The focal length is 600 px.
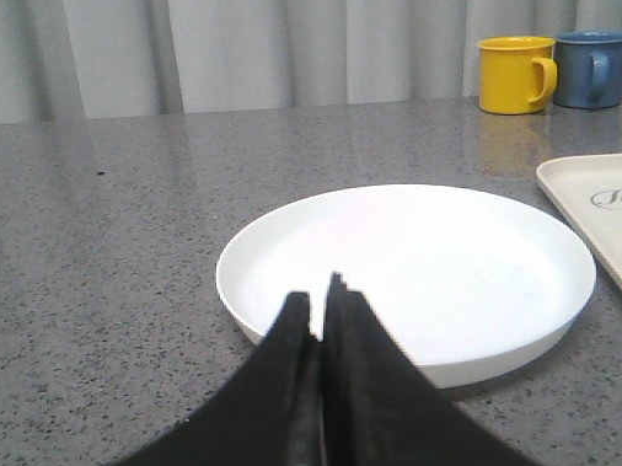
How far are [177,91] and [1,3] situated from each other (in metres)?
0.21

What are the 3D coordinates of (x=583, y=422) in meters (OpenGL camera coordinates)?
(0.098, -0.068, -0.219)

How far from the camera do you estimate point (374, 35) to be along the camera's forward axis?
67.9 centimetres

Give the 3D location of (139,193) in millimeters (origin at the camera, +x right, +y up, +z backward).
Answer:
(-137, 32, -487)

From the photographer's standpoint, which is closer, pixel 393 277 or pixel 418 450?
pixel 418 450

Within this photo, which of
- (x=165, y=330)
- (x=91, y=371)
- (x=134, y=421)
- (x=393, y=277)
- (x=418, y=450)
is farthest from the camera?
(x=393, y=277)

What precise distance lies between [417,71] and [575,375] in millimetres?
527

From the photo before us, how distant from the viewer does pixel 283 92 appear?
2.330 feet

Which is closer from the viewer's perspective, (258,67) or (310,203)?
(310,203)

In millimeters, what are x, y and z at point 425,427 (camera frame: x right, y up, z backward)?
(13, -22, -70)

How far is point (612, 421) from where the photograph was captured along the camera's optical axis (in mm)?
219

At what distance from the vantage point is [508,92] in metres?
0.60

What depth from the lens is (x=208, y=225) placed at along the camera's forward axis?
1.365ft

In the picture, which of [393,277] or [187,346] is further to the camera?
[393,277]

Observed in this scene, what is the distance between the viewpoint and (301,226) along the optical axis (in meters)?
0.38

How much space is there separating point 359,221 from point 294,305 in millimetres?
275

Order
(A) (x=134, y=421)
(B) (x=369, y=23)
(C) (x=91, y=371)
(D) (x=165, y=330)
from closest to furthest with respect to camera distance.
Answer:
(A) (x=134, y=421) → (C) (x=91, y=371) → (D) (x=165, y=330) → (B) (x=369, y=23)

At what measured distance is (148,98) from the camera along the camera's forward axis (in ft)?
2.38

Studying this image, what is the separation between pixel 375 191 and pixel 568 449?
0.22 m

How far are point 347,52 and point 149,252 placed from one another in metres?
0.41

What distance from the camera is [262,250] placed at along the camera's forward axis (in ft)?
1.14

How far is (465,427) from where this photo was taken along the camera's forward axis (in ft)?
0.23

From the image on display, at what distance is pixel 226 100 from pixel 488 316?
1.674 ft
